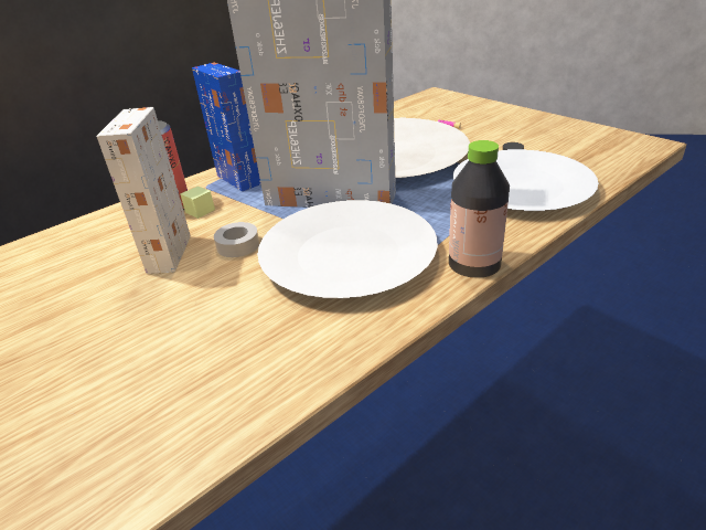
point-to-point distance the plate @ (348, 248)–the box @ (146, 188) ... 9in
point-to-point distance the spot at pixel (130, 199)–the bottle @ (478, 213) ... 15in
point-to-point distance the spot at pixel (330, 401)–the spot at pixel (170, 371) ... 6in
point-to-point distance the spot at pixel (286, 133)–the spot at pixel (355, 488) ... 38in
